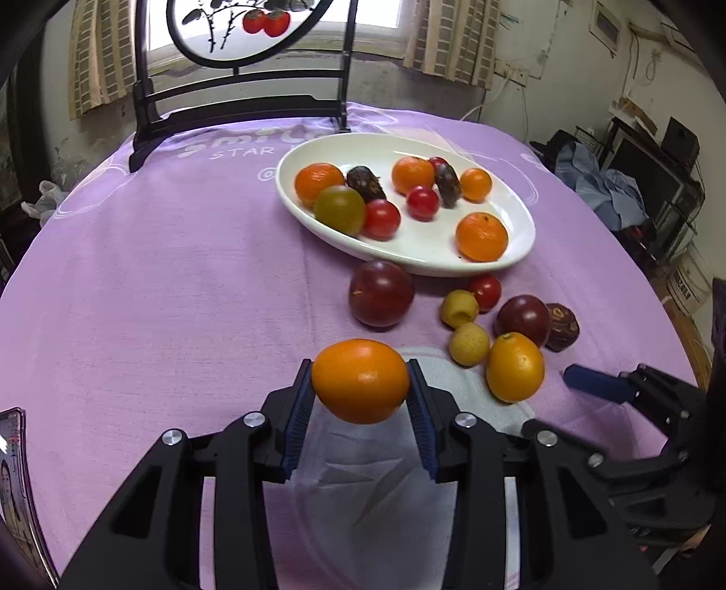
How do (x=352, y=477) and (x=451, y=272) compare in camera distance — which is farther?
(x=451, y=272)

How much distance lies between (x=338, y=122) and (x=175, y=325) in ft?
1.203

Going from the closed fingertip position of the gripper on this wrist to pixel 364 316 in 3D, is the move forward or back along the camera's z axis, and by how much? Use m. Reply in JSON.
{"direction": "forward", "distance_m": 0.030}

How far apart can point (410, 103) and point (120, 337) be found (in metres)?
1.164

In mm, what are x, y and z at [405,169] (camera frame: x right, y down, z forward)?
(46, -126, 251)

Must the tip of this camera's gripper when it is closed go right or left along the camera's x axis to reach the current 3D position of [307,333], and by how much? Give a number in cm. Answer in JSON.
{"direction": "left", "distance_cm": 3.0}

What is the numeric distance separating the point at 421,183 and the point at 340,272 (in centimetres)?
13.3

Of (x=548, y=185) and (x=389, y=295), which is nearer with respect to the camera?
(x=389, y=295)

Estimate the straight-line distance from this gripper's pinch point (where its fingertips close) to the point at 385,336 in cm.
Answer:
4.5

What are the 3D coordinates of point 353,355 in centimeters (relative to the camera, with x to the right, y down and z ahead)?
(-0.2, 2.1, 10.1)

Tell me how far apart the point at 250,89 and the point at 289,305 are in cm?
102.9

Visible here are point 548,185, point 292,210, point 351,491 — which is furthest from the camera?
point 548,185

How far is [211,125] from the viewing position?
349 millimetres

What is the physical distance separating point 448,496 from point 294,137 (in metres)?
0.435

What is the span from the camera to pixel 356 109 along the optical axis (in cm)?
46.7

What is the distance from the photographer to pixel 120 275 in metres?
0.171

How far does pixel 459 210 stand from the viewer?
0.271 meters

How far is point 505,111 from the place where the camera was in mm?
905

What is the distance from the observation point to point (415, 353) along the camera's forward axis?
16.6 centimetres

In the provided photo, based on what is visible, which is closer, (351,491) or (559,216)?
(351,491)

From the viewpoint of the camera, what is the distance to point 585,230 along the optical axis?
12.01 inches

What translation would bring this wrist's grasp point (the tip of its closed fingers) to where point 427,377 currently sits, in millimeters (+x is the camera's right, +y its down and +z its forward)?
(41, 12, 26)

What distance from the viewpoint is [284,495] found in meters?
0.108

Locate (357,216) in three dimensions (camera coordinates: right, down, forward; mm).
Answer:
(-1, -59, 193)

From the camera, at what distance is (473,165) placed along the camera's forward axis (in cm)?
30.9

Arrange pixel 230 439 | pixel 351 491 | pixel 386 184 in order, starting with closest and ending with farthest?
pixel 230 439
pixel 351 491
pixel 386 184

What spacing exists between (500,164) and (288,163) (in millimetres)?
345
